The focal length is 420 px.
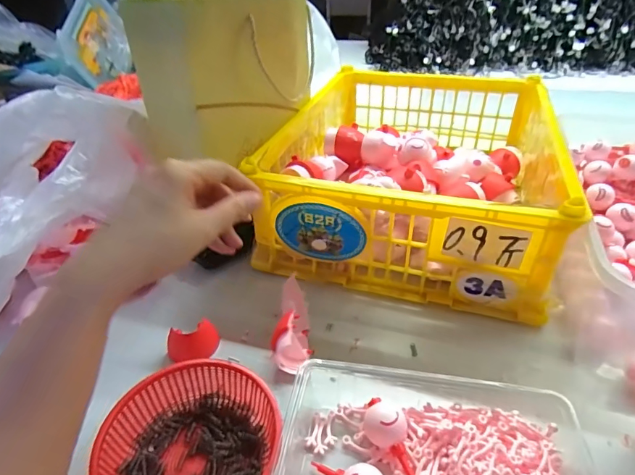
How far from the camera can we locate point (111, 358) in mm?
480

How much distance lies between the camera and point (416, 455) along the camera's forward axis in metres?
0.33

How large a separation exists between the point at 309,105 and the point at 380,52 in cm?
81.5

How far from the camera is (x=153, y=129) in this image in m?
0.52

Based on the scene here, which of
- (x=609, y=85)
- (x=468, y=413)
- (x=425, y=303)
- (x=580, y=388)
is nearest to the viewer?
(x=468, y=413)

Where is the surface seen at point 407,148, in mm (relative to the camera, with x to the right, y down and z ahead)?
(118, -117, 549)

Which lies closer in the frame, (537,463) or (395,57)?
(537,463)

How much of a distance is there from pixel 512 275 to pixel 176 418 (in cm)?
35.5

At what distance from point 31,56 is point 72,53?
114 mm

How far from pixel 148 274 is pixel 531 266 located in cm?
35.9

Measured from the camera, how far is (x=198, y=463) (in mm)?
341

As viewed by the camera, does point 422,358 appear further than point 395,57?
No

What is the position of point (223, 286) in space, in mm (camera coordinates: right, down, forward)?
(-125, 65, 557)

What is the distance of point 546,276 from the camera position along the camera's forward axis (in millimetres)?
429

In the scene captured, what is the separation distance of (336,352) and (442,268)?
0.15 meters

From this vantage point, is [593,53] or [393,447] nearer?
[393,447]

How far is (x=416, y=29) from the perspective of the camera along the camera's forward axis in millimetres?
1245

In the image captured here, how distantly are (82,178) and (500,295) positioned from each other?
0.46 m

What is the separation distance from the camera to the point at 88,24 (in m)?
1.01

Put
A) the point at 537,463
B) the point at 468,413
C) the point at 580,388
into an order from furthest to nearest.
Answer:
the point at 580,388 → the point at 468,413 → the point at 537,463

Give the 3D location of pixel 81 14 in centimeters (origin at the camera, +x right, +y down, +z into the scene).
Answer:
(-56.9, -53.8, 100.8)

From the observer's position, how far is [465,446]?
12.83 inches

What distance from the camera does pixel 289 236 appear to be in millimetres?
497
